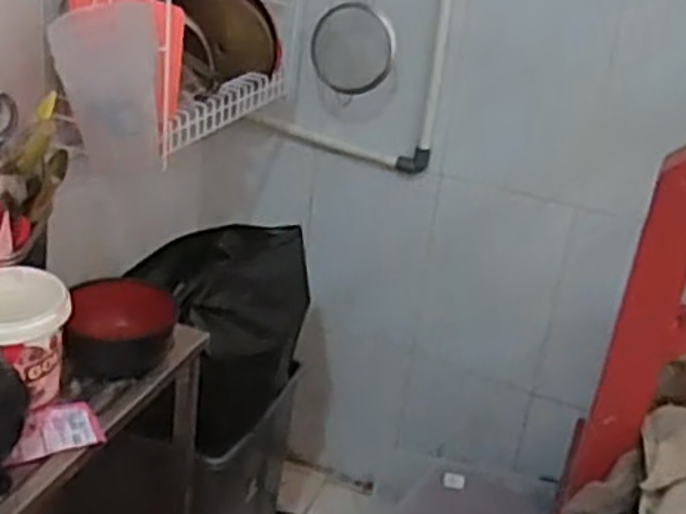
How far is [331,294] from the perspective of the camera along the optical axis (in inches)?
74.55

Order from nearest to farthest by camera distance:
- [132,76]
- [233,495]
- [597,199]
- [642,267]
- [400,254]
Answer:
[642,267]
[132,76]
[233,495]
[597,199]
[400,254]

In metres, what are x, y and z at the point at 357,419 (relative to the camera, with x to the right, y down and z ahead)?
(0.030, 0.346, 1.944)

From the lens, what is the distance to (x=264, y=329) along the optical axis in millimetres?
1344

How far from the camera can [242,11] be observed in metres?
1.496

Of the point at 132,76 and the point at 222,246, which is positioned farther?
the point at 222,246

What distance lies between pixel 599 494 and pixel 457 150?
97.6 cm

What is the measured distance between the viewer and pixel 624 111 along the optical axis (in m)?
1.524

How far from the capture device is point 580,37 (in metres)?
1.501

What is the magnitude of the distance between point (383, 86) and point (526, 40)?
0.834 feet

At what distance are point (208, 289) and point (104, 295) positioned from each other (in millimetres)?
205

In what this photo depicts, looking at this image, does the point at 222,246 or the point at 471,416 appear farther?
the point at 471,416

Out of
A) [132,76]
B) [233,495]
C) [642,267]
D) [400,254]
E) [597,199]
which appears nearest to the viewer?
[642,267]

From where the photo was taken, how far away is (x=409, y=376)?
1.869 m

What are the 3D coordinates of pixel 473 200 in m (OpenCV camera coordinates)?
(0.237, -0.103, 1.680)

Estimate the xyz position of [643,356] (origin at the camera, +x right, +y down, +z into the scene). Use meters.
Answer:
(0.235, 0.078, 0.730)

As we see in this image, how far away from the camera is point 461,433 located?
6.052 ft

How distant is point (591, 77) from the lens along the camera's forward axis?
5.000 ft

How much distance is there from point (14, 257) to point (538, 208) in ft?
3.152

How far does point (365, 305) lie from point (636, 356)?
1.152 metres

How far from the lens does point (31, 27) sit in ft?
4.034

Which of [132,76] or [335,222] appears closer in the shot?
[132,76]

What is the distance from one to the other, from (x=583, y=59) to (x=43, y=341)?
999 millimetres
